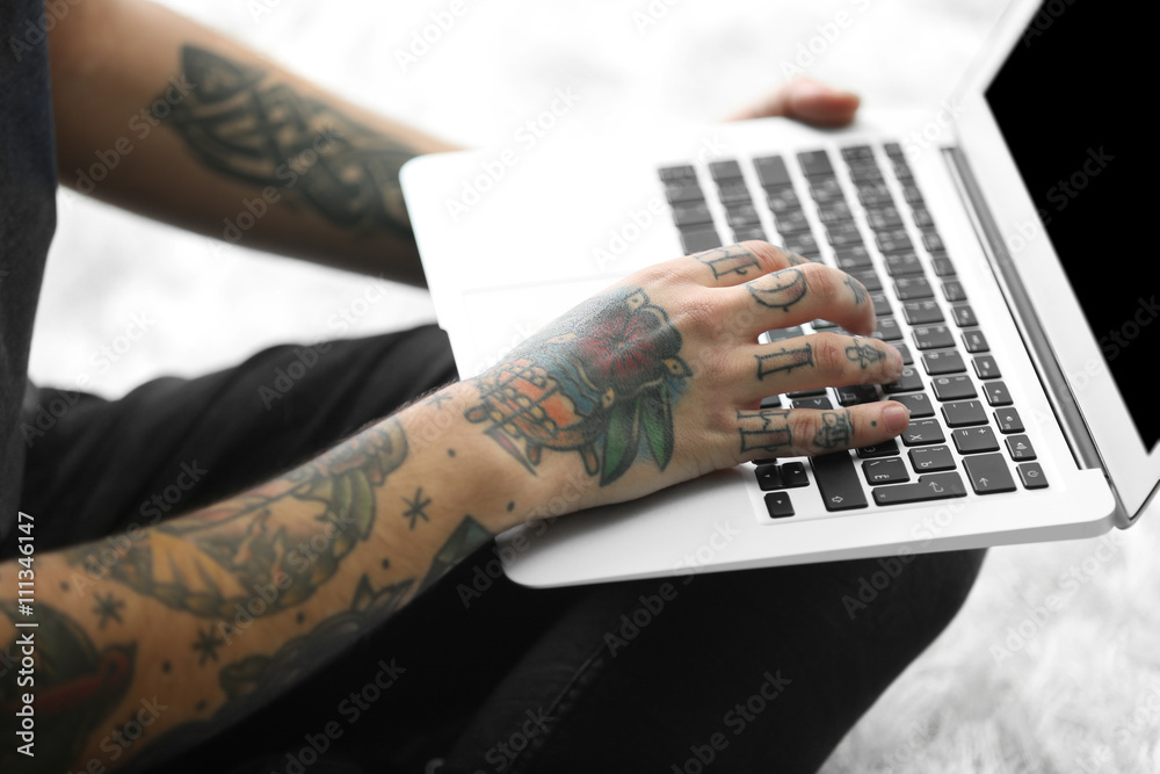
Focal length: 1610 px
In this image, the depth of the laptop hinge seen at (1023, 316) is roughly 696 mm.
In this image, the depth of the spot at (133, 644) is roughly 591 mm.
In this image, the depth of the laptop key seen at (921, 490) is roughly 629 mm.
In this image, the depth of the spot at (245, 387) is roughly 741 mm.
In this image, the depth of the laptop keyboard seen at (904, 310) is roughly 699 mm.
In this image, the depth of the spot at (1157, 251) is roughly 639 mm.
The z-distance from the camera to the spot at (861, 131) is 777 mm.
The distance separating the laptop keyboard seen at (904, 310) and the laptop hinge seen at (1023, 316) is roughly 51 mm.
